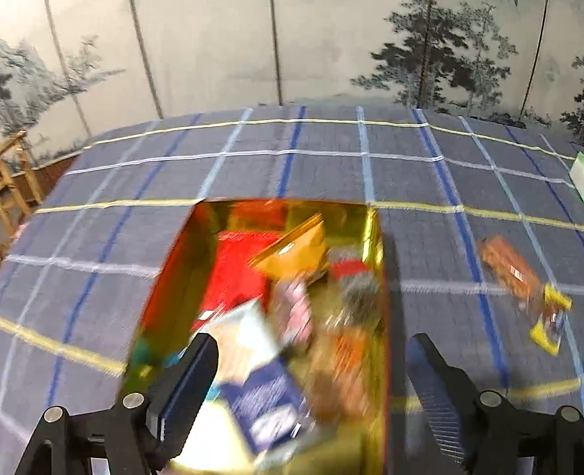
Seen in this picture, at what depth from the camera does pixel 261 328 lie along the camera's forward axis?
0.218 metres

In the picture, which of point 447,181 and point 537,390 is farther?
point 447,181

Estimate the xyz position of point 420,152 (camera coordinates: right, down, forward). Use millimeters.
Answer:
(187, -127, 411)

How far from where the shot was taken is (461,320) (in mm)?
231

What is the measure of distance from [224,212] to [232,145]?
0.666 ft

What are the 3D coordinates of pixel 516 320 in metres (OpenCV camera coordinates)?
(0.208, 0.074, 0.221)

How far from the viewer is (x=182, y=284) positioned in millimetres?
263

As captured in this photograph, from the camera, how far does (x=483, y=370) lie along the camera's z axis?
0.643ft

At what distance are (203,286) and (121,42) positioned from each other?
114.5cm

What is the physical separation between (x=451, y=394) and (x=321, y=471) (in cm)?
15.4

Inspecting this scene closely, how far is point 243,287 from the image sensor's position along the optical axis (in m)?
0.257

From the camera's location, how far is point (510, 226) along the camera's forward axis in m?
0.299

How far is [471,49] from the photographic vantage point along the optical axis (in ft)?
2.538

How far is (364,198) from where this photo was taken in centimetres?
34.7

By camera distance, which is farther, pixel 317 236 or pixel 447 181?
pixel 447 181

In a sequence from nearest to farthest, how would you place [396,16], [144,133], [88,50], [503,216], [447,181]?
1. [503,216]
2. [447,181]
3. [144,133]
4. [396,16]
5. [88,50]

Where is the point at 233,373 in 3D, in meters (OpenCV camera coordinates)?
(-0.043, 0.095, 0.198)

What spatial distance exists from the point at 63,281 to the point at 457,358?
43.2 cm

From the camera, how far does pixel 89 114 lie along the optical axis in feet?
3.686

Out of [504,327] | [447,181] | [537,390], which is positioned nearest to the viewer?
[537,390]

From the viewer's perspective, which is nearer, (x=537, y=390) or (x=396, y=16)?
(x=537, y=390)

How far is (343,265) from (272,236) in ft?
0.301

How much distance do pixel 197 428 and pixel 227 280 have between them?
128 millimetres
